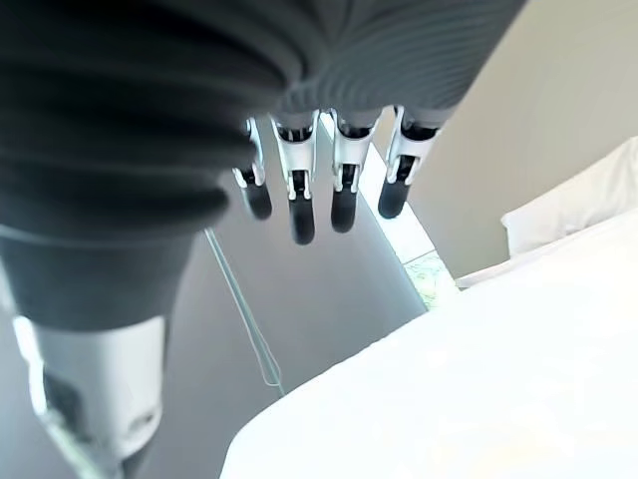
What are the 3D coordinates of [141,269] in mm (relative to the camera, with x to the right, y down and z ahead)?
(-33, 3, 65)

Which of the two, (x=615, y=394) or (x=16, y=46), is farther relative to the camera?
(x=615, y=394)

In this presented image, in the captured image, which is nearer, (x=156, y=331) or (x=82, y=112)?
(x=82, y=112)

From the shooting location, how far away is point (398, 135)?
13.2 centimetres

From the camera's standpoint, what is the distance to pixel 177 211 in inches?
2.40

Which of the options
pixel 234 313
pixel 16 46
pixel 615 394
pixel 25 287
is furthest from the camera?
pixel 234 313

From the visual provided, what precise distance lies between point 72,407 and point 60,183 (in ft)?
0.197

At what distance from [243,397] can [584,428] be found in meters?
0.705

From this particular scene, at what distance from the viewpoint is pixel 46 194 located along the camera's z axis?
0.051 meters

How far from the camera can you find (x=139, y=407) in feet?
0.285

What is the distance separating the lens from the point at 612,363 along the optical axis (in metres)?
0.224

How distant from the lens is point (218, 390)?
0.765 metres

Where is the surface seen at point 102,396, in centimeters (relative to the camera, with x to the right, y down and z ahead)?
(-4.9, 3.5, 7.7)

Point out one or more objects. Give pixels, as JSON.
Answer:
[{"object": "pillow", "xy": [574, 204]}]

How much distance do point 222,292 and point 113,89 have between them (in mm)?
805

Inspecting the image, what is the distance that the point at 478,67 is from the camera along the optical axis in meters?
0.079

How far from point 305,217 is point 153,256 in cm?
12.8

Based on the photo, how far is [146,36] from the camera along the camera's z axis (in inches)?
1.72
